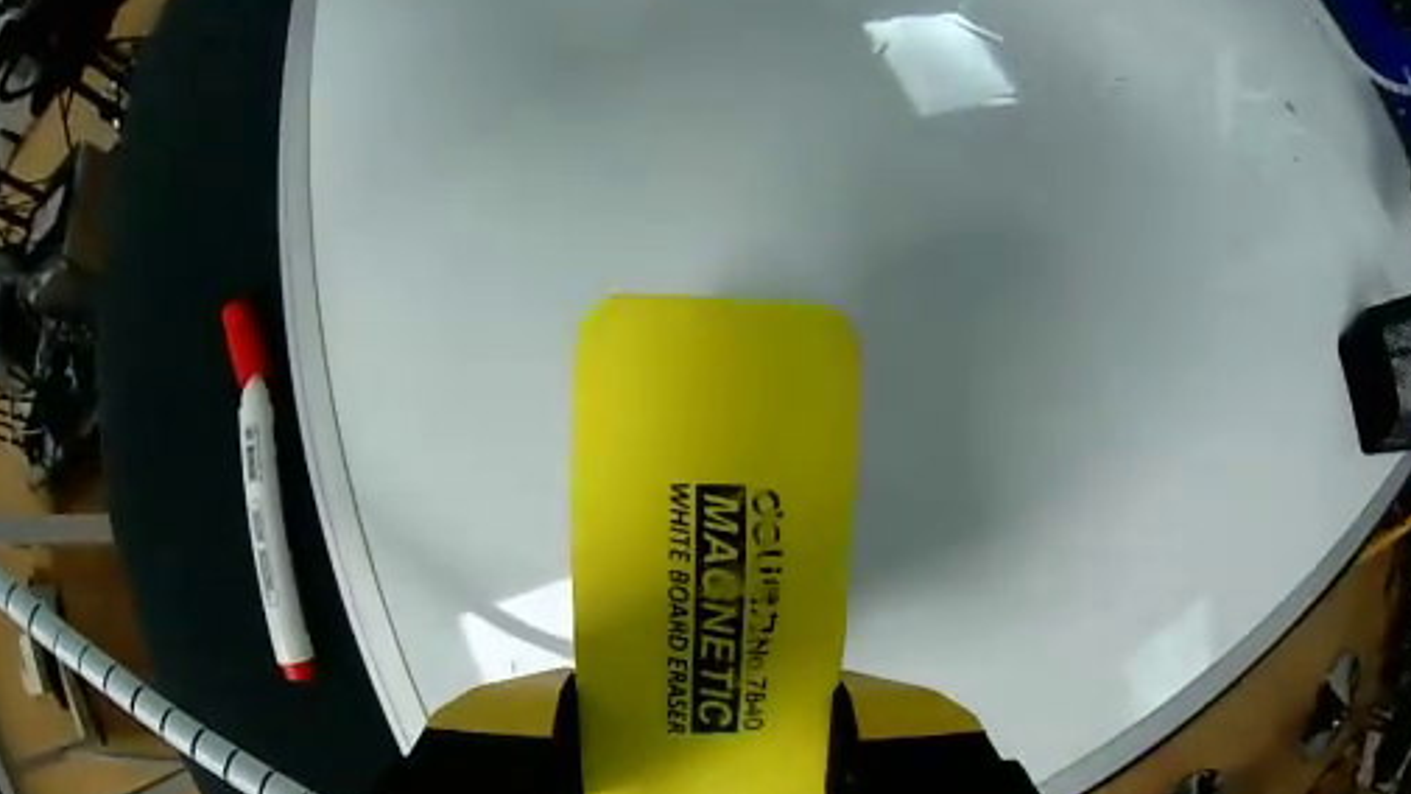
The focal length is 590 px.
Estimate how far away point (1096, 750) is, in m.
0.164
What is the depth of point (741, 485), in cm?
8.9
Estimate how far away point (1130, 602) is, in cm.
16.9
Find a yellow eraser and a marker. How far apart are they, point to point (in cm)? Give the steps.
Yellow eraser: pixel (719, 403), depth ≈ 9.0 cm
Marker: pixel (289, 636), depth ≈ 16.7 cm
Offset across the image ≈ 17.5 cm
Depth offset = 16.7 - 9.0 = 7.7 cm
Total distance = √(offset across the image² + depth offset²) = √(17.5² + 7.7²) = 19.1 cm
